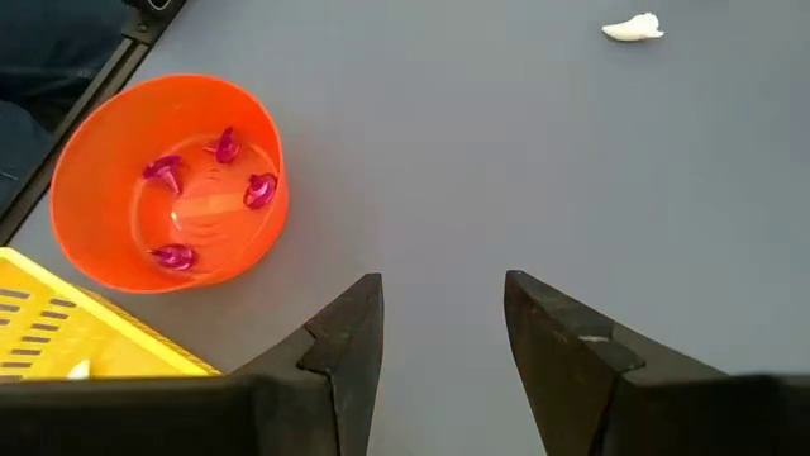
What is the distance between the camera and the orange bowl at 171,177? 24.5 centimeters
How far is the orange bowl at 171,177 laterally from where the fingertips are? 15.0 centimeters left
